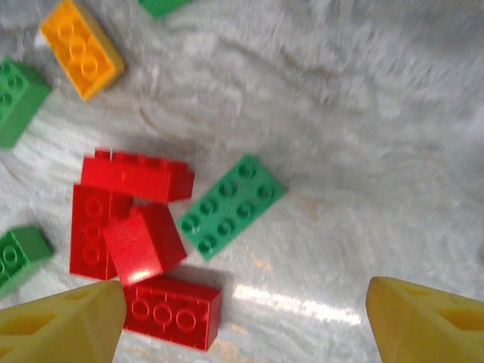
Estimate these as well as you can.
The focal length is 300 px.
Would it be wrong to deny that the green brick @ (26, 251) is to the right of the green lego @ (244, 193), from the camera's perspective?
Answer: No.
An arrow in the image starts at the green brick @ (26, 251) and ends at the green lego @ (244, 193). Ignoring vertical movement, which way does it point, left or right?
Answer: Right.
